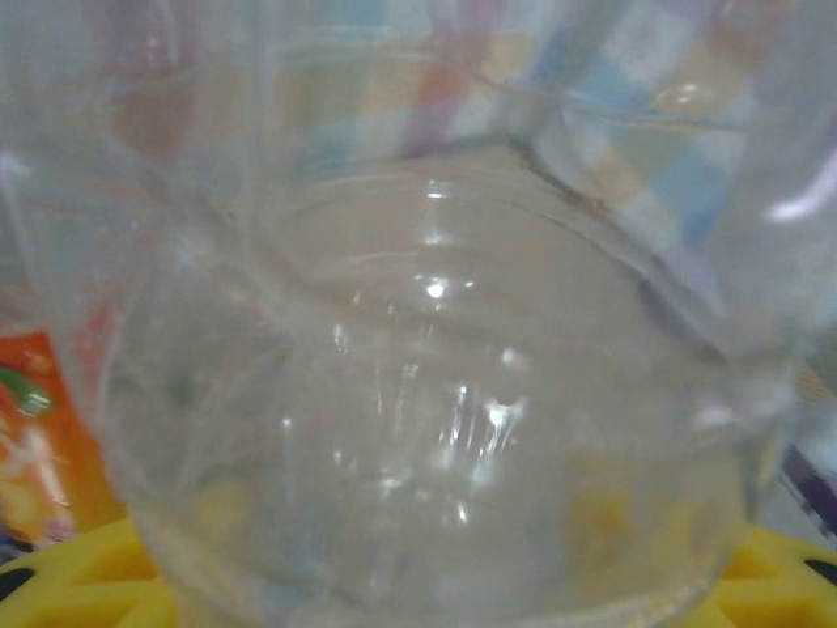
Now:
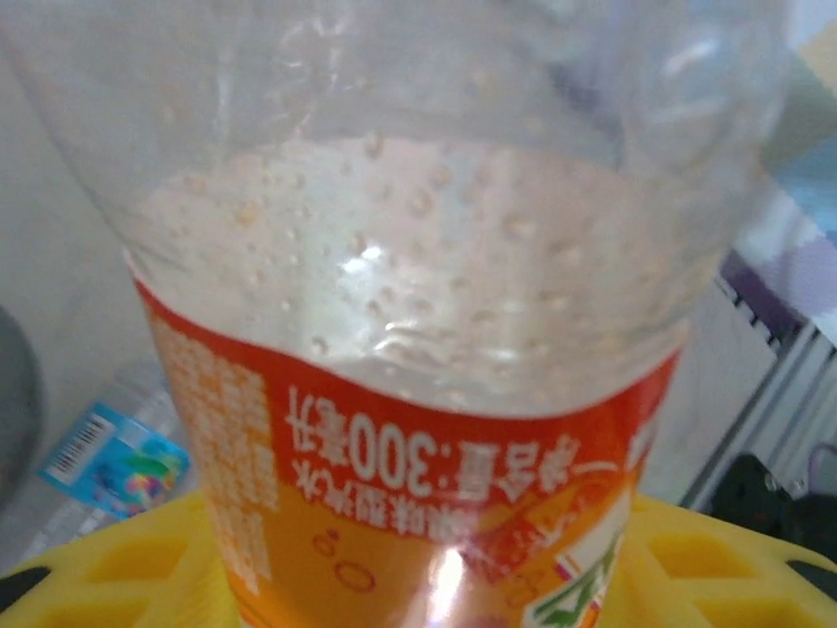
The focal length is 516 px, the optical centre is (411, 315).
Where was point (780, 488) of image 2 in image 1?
out of view
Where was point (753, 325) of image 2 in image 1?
[825, 534]
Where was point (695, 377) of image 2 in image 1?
hidden
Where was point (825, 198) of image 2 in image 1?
out of view
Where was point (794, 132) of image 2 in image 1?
out of view
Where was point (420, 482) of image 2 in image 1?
out of view
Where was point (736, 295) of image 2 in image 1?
[805, 501]
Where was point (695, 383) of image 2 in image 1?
hidden
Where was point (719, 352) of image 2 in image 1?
hidden
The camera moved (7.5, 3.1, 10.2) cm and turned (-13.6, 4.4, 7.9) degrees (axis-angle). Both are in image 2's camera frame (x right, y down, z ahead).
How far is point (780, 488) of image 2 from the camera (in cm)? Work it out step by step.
In image 1: out of view, so can't triangulate
Depth by eye ~ 50.2 cm
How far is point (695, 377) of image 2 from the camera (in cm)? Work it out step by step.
In image 1: hidden, so can't triangulate
Depth by eye ~ 52.7 cm
